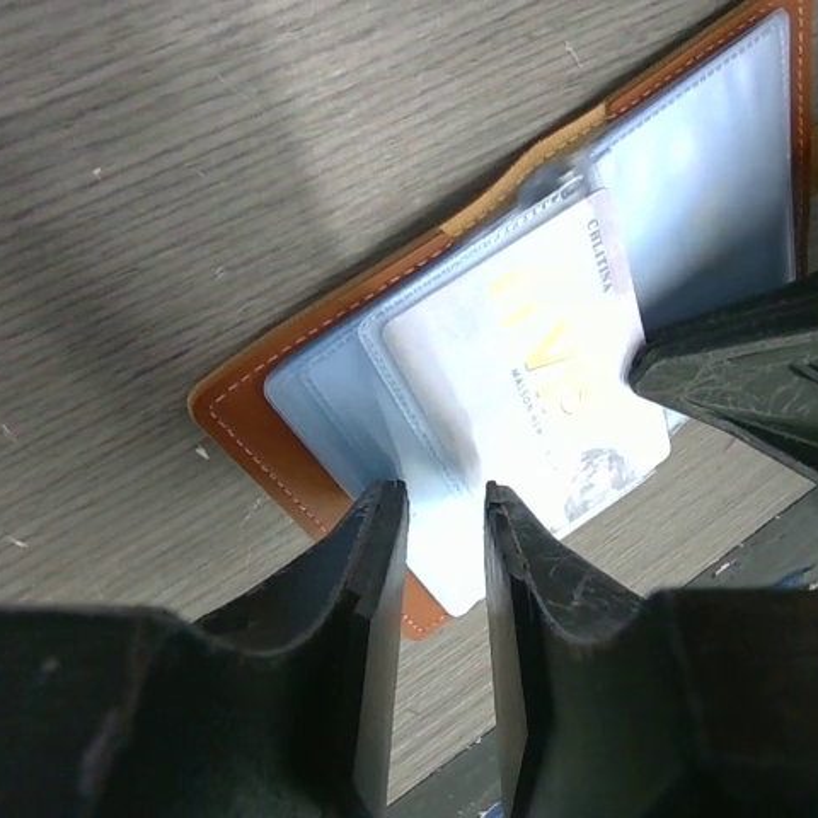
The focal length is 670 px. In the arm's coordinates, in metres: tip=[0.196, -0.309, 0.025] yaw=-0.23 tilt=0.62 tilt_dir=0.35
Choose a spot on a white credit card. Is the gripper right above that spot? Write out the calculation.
White credit card: pixel (513, 357)
Spot straight below the gripper: (430, 482)
Offset right in the picture ≈ 0.019 m
Offset up in the picture ≈ 0.028 m
Picture right, in the arm's axes = (cos(yaw), sin(yaw)) = (cos(-0.23), sin(-0.23)) = (0.974, -0.228)
Picture up, in the arm's axes = (-sin(yaw), cos(yaw)) = (0.228, 0.974)
Move = offset right × picture right + offset up × picture up = 0.019 × (0.974, -0.228) + 0.028 × (0.228, 0.974) = (0.025, 0.023) m
Goal = tip + move = (0.196, -0.309) + (0.025, 0.023) = (0.221, -0.286) m
Length of the move = √(0.025² + 0.023²) = 0.034 m
Lined up (within 0.02 m)? 0.034 ≥ 0.02, so no
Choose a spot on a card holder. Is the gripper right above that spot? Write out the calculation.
Card holder: pixel (597, 149)
Spot straight below the gripper: (430, 482)
Offset right in the picture ≈ 0.039 m
Offset up in the picture ≈ 0.069 m
Picture right, in the arm's axes = (cos(yaw), sin(yaw)) = (cos(-0.23), sin(-0.23)) = (0.974, -0.228)
Picture up, in the arm's axes = (-sin(yaw), cos(yaw)) = (0.228, 0.974)
Move = offset right × picture right + offset up × picture up = 0.039 × (0.974, -0.228) + 0.069 × (0.228, 0.974) = (0.054, 0.058) m
Goal = tip + move = (0.196, -0.309) + (0.054, 0.058) = (0.250, -0.251) m
Length of the move = √(0.054² + 0.058²) = 0.079 m
Lined up (within 0.02 m)? 0.079 ≥ 0.02, so no
